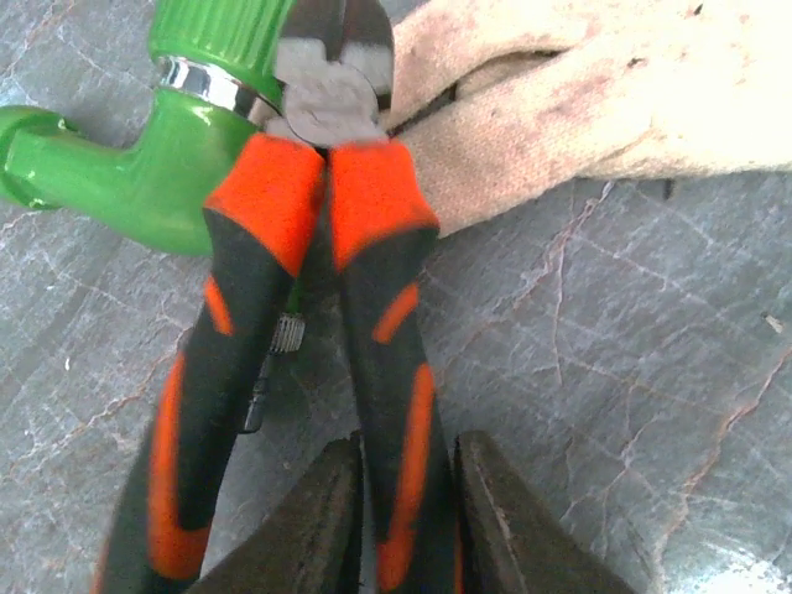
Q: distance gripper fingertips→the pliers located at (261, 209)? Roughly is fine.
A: 5 centimeters
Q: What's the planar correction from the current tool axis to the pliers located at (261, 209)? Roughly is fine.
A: left 2 centimeters and up 5 centimeters
